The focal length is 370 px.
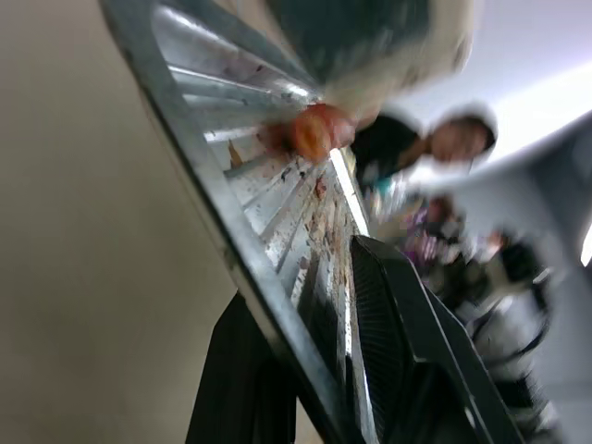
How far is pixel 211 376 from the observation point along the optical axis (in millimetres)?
62

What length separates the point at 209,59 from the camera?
0.237 ft

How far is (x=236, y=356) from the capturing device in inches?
2.52

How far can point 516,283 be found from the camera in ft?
1.041

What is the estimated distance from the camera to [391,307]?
0.212 ft

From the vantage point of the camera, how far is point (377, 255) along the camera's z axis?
0.078m

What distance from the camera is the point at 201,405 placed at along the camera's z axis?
0.058 meters

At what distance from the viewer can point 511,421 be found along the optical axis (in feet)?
0.190
